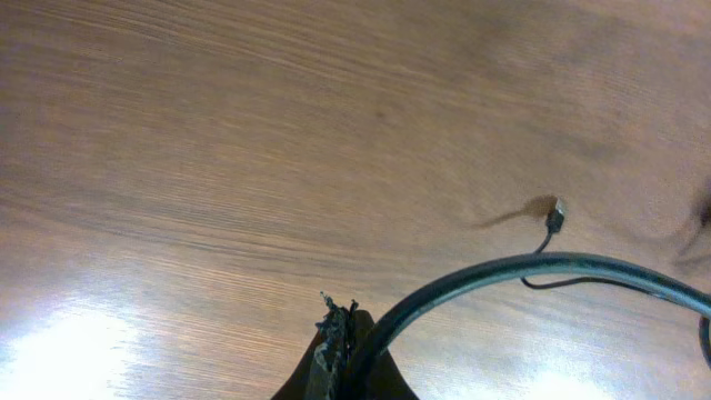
Q1. Tell me how far into the scene the surface at 662,117 sits, measured from the camera. (Unit: meters)
A1. 0.321

Q2. Camera distance of the surface at 89,359 (meters)?
A2. 0.309

Q3. Estimate the distance between the camera and the surface at 621,60. (Unit: meters)
A3. 0.316

Q4. How far into the scene is the surface at 61,97, counting from the camera (meters)?
A4. 0.294

